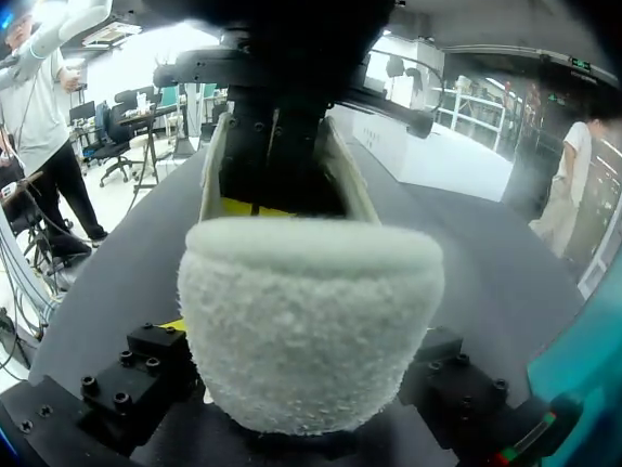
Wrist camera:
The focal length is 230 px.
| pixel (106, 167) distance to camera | 83.8 inches |
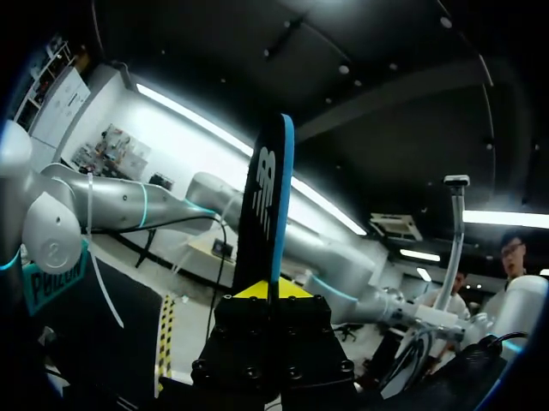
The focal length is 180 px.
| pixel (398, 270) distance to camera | 212.0 inches |
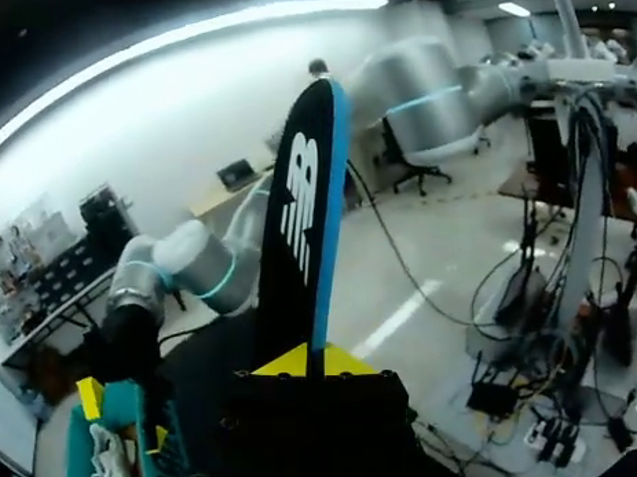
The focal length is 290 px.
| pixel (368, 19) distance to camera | 134.5 inches |
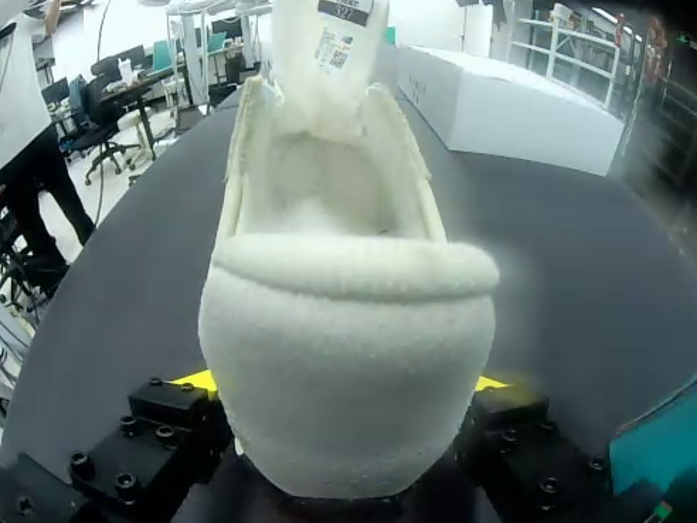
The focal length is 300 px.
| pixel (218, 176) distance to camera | 11.1 inches |
